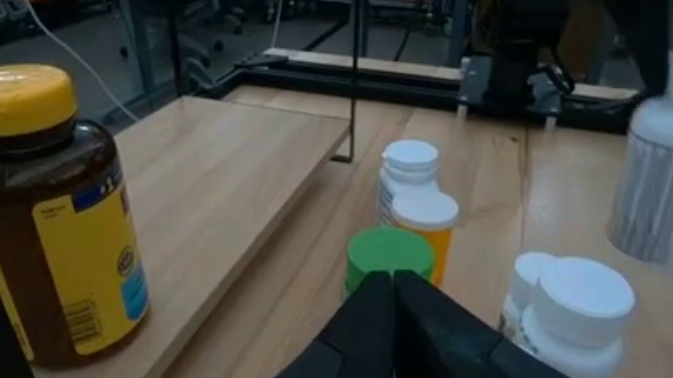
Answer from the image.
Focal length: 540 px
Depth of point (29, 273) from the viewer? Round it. It's roughly 23 centimetres from the lens.
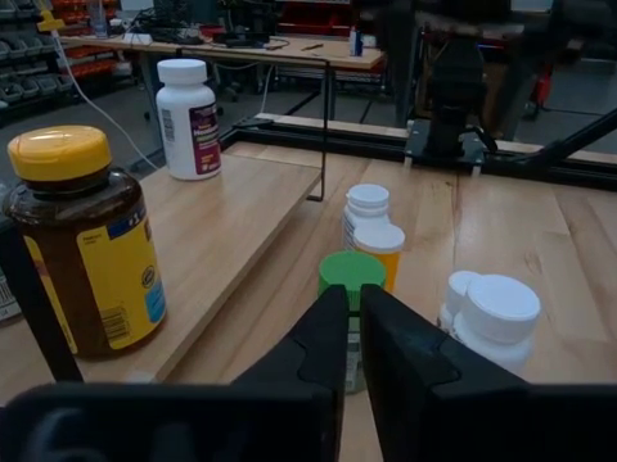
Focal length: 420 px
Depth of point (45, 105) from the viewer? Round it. It's roughly 358 centimetres from the lens.
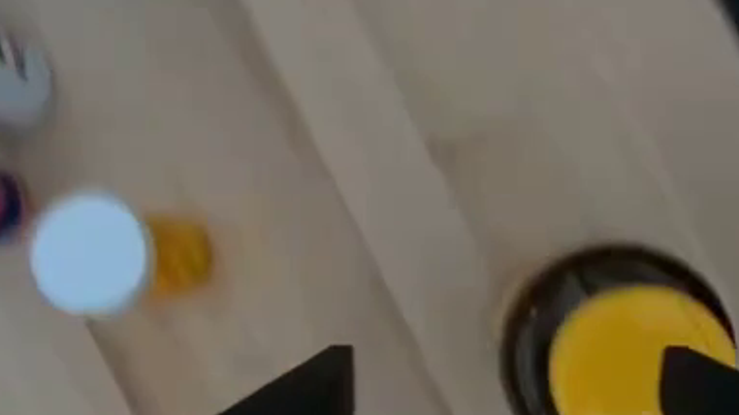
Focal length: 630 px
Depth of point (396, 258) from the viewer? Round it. It's roughly 30 centimetres from the lens.
